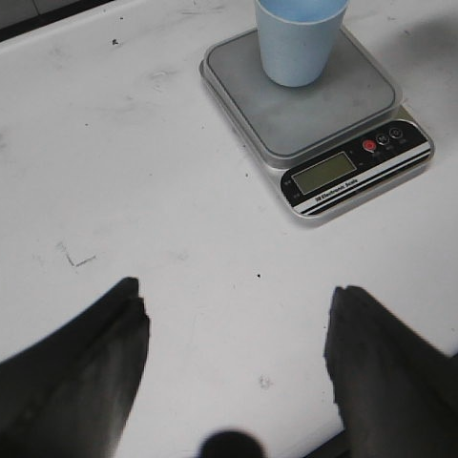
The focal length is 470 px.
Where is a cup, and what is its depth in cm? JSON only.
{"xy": [297, 29], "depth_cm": 34.9}
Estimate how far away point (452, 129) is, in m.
0.450
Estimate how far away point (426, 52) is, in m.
0.495
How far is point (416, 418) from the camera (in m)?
0.078
